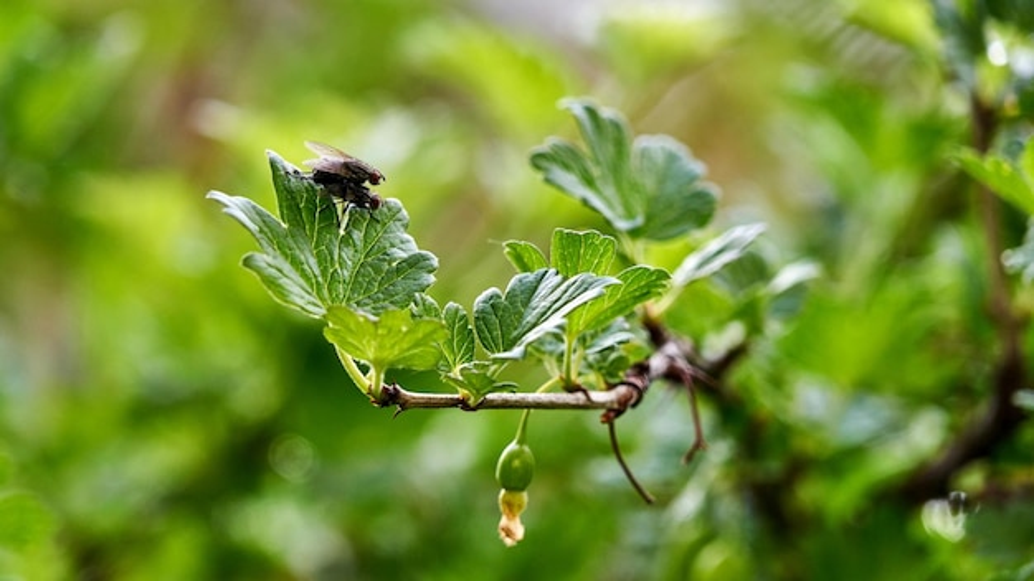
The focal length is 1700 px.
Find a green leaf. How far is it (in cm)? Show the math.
Position in the image: (331, 250)
Endpoints: (208, 195), (428, 286)
Size in pixels = sqrt((428 - 208)^2 + (286 - 195)^2) = 238 px
Real size: about 1.9 cm
Depth = focal length * real size / size in pixels = 1700 * 1.9 / 238 = 13.6 cm
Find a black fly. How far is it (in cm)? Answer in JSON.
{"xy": [344, 177], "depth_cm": 13.6}
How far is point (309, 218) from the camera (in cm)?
13.4
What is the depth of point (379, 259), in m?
0.133
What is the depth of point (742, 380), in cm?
18.0
